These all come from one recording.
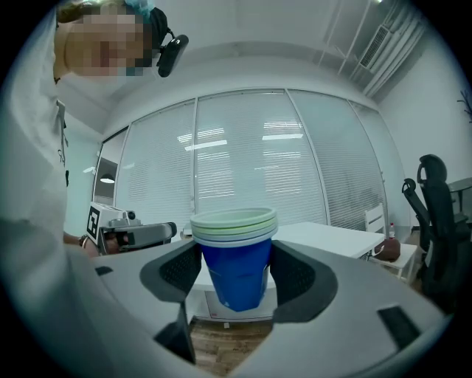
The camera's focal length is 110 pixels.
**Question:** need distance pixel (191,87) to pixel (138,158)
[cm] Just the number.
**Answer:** 113

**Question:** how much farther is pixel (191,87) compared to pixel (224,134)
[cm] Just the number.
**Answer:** 17

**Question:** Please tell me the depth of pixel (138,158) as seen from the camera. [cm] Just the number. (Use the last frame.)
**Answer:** 100

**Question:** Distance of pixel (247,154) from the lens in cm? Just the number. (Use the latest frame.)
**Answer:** 92

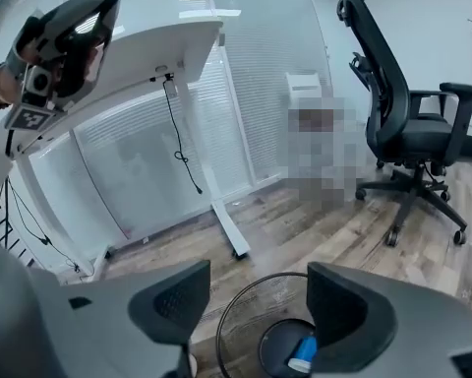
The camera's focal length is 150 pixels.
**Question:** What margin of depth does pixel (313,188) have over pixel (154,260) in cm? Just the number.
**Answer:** 20

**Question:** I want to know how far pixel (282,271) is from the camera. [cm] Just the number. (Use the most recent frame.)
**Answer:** 53

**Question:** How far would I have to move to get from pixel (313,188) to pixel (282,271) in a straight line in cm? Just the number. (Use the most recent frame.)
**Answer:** 68

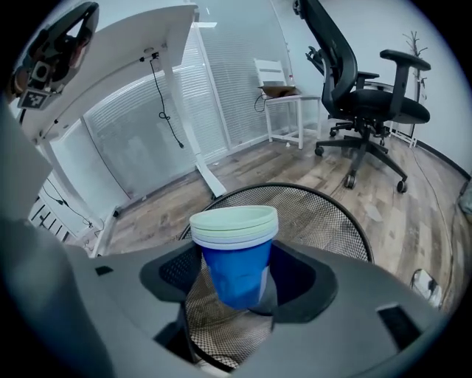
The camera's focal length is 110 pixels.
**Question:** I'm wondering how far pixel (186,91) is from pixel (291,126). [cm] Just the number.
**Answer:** 118

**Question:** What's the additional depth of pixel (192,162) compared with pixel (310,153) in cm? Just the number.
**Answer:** 22

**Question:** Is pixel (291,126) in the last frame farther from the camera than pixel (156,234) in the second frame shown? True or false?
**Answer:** True

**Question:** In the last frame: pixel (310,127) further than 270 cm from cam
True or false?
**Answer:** False

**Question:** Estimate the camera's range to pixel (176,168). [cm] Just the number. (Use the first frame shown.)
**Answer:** 94

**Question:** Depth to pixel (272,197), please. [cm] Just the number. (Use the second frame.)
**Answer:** 104

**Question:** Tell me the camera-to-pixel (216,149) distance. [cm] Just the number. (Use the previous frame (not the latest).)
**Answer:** 103

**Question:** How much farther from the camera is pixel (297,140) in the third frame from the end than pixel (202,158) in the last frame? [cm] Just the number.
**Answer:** 24

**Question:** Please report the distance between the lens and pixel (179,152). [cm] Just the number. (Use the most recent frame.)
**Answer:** 87

